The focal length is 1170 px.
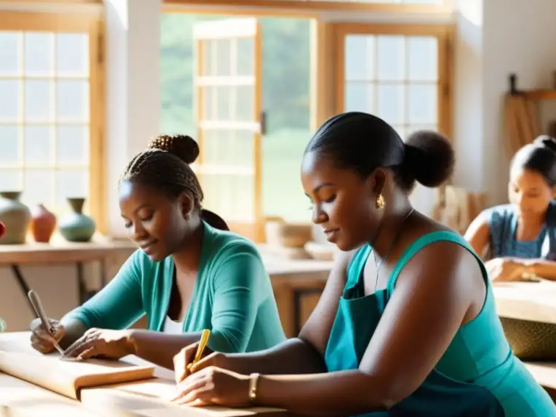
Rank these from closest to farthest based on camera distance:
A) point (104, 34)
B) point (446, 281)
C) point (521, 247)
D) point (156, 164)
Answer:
1. point (446, 281)
2. point (156, 164)
3. point (521, 247)
4. point (104, 34)

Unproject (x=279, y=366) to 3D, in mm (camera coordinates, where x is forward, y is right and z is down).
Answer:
(2298, 3, 313)

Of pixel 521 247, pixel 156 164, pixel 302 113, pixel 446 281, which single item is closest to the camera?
pixel 446 281

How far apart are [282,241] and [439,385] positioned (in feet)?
13.2

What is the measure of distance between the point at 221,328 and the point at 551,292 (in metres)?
1.63

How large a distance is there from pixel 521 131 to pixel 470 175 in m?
0.39

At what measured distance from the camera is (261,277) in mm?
2730

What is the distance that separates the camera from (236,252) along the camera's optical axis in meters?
2.70

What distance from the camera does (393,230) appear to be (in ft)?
7.07

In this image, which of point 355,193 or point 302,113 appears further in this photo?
point 302,113

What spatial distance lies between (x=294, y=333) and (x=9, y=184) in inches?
66.3

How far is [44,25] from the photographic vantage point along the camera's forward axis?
6067mm

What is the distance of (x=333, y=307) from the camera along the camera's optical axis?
2.32 metres

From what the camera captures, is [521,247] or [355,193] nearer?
[355,193]

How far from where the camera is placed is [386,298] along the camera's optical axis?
2138 millimetres

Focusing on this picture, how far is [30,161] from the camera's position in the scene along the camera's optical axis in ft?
20.0

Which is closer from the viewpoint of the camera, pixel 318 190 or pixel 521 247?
pixel 318 190

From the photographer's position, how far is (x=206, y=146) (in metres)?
6.64

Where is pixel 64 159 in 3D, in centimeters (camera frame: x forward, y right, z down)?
(618, -113, -26)

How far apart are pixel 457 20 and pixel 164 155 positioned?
4.69 metres

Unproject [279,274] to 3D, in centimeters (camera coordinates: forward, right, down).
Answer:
(551, 1, 31)

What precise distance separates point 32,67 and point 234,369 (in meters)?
4.17

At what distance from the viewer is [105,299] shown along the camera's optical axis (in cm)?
292
